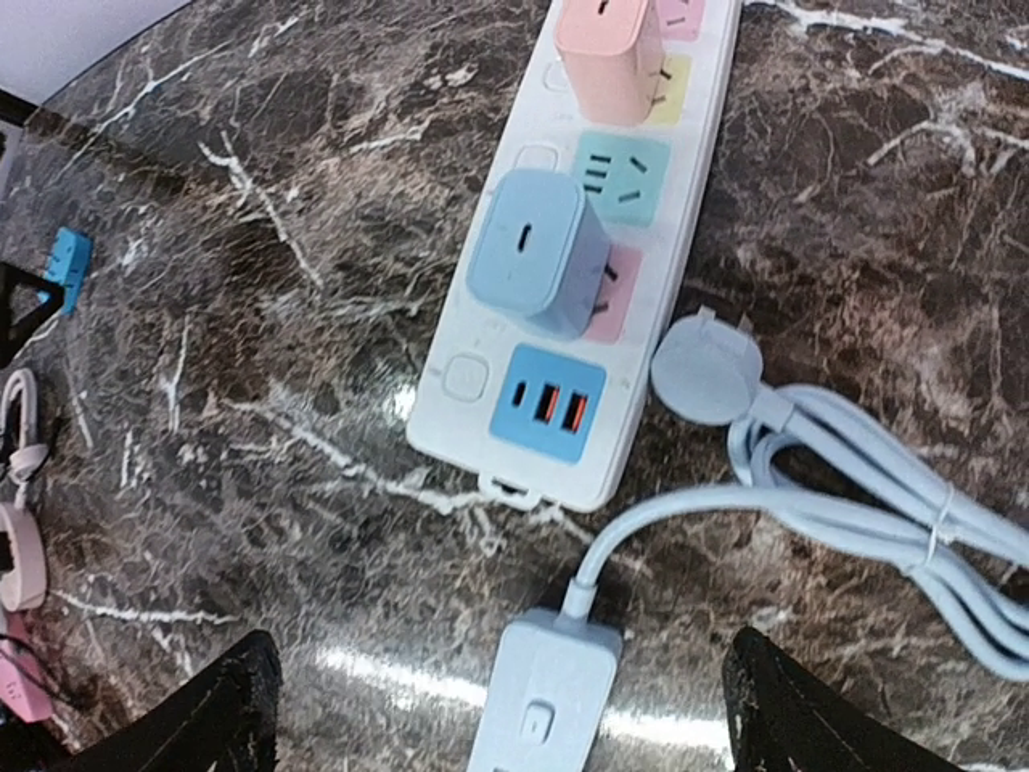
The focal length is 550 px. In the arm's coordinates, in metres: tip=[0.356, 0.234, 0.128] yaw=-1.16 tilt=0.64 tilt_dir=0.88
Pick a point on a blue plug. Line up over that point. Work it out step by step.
Blue plug: at (541, 253)
Going straight down, the gripper lands at: (590, 564)
Gap right in the picture ≈ -0.004 m
Gap up in the picture ≈ 0.093 m
Picture right, in the arm's axes = (cos(yaw), sin(yaw)) = (cos(-1.16), sin(-1.16)) = (0.399, -0.917)
Picture up, in the arm's axes = (-sin(yaw), cos(yaw)) = (0.917, 0.399)
Move = gap right × picture right + gap up × picture up = -0.004 × (0.399, -0.917) + 0.093 × (0.917, 0.399) = (0.084, 0.041) m
Target = tip + move = (0.356, 0.234) + (0.084, 0.041) = (0.440, 0.275) m
Length of the move = √(0.084² + 0.041²) = 0.093 m
Lined up already (within 0.02 m)? 0.093 ≥ 0.02, so no
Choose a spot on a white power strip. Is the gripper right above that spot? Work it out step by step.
White power strip: at (452, 427)
Going straight down, the gripper lands at: (590, 564)
Gap right in the picture ≈ -0.047 m
Gap up in the picture ≈ 0.049 m
Picture right, in the arm's axes = (cos(yaw), sin(yaw)) = (cos(-1.16), sin(-1.16)) = (0.399, -0.917)
Picture up, in the arm's axes = (-sin(yaw), cos(yaw)) = (0.917, 0.399)
Move = gap right × picture right + gap up × picture up = -0.047 × (0.399, -0.917) + 0.049 × (0.917, 0.399) = (0.026, 0.063) m
Target = tip + move = (0.356, 0.234) + (0.026, 0.063) = (0.382, 0.297) m
Length of the move = √(0.026² + 0.063²) = 0.068 m
Lined up (within 0.02 m)? 0.068 ≥ 0.02, so no
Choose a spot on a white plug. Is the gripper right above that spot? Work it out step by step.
White plug: at (555, 666)
Going straight down, the gripper lands at: (590, 564)
Gap right in the picture ≈ -0.011 m
Gap up in the picture ≈ -0.038 m
Picture right, in the arm's axes = (cos(yaw), sin(yaw)) = (cos(-1.16), sin(-1.16)) = (0.399, -0.917)
Picture up, in the arm's axes = (-sin(yaw), cos(yaw)) = (0.917, 0.399)
Move = gap right × picture right + gap up × picture up = -0.011 × (0.399, -0.917) + (-0.038) × (0.917, 0.399) = (-0.039, -0.005) m
Target = tip + move = (0.356, 0.234) + (-0.039, -0.005) = (0.317, 0.229) m
Length of the move = √((-0.039)² + (-0.005)²) = 0.039 m
Lined up (within 0.02 m)? 0.039 ≥ 0.02, so no
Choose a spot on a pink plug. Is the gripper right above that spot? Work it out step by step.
Pink plug: at (608, 39)
Going straight down, the gripper lands at: (590, 564)
Gap right in the picture ≈ 0.021 m
Gap up in the picture ≈ 0.163 m
Picture right, in the arm's axes = (cos(yaw), sin(yaw)) = (cos(-1.16), sin(-1.16)) = (0.399, -0.917)
Picture up, in the arm's axes = (-sin(yaw), cos(yaw)) = (0.917, 0.399)
Move = gap right × picture right + gap up × picture up = 0.021 × (0.399, -0.917) + 0.163 × (0.917, 0.399) = (0.158, 0.046) m
Target = tip + move = (0.356, 0.234) + (0.158, 0.046) = (0.514, 0.280) m
Length of the move = √(0.158² + 0.046²) = 0.165 m
Lined up (within 0.02 m)? 0.165 ≥ 0.02, so no
